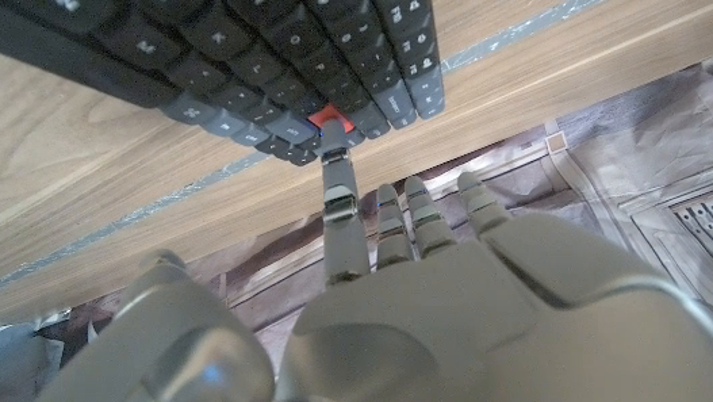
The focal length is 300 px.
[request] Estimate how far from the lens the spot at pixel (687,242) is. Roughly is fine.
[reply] 34 cm.
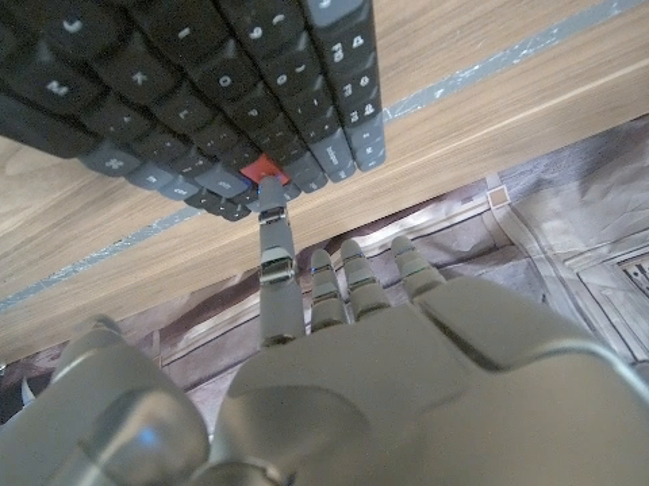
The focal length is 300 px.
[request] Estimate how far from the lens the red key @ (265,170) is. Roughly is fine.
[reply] 16 cm.
